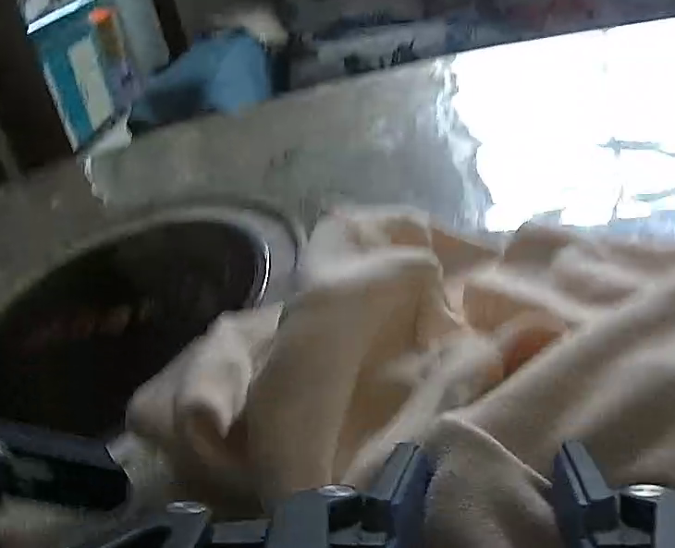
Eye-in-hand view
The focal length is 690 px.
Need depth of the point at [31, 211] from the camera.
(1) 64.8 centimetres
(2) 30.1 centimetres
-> 1
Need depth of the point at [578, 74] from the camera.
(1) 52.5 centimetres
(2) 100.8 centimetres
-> 1
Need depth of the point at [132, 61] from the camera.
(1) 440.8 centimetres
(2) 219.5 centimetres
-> 1
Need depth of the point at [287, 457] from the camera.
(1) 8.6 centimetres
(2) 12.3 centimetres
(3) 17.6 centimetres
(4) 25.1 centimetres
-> 3
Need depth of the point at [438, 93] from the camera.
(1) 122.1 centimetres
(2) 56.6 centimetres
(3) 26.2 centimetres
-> 2
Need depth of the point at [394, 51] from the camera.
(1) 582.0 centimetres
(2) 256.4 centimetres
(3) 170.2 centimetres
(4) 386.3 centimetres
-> 3
